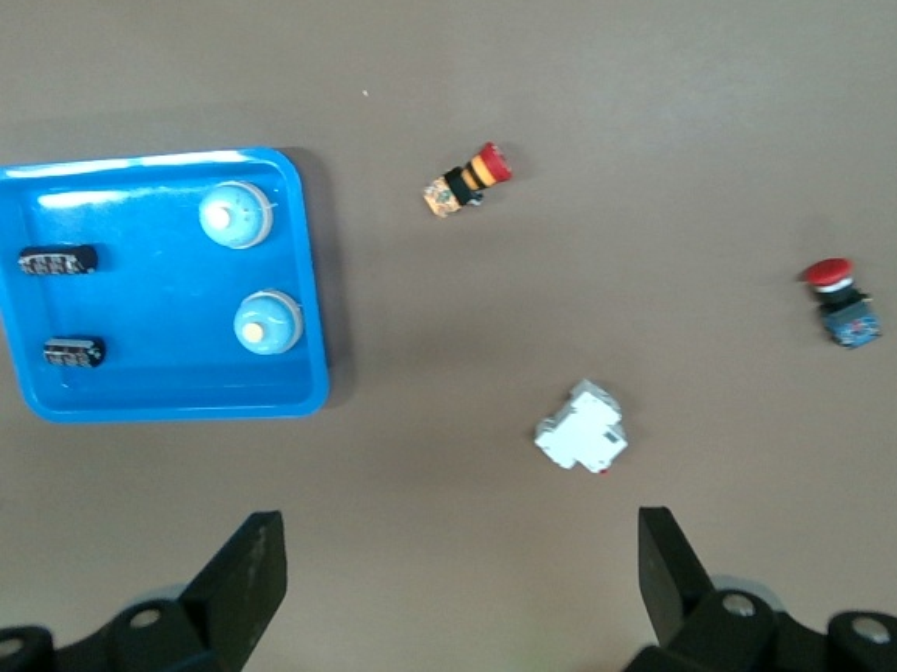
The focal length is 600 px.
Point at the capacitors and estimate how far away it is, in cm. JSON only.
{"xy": [48, 260], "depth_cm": 58.0}
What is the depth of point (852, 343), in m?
0.54
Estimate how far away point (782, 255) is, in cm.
54.9
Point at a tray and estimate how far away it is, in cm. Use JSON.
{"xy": [173, 391], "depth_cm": 63.3}
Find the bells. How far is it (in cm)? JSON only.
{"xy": [238, 217], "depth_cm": 54.8}
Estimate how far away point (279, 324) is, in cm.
57.4
